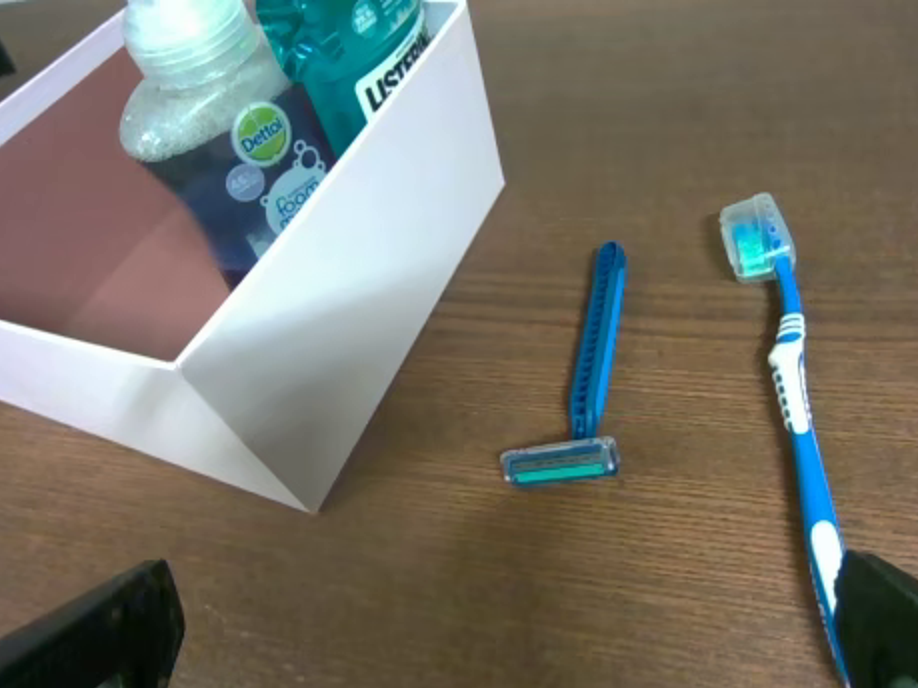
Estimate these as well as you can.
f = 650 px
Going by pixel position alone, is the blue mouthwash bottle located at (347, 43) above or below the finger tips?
above
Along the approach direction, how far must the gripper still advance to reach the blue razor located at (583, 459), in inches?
4.4 inches
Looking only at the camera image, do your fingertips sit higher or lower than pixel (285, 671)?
higher
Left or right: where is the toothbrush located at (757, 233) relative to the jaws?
right
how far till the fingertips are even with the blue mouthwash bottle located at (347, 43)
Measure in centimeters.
17.7 centimeters
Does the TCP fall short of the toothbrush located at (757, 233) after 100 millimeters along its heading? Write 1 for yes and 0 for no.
1
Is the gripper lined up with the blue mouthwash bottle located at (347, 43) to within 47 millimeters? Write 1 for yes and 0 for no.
0
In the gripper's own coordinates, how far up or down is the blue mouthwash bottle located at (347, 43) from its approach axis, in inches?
3.0 inches up
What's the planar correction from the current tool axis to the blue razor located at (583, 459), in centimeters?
3.0 centimeters to the right and 4.9 centimeters down
